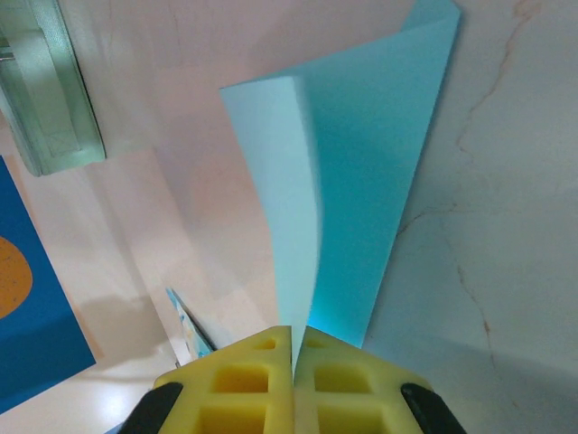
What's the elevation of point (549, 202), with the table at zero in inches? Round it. It's 0 inches up.
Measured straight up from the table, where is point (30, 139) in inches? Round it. Its height is 3 inches.
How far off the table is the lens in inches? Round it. It's 3 inches up.
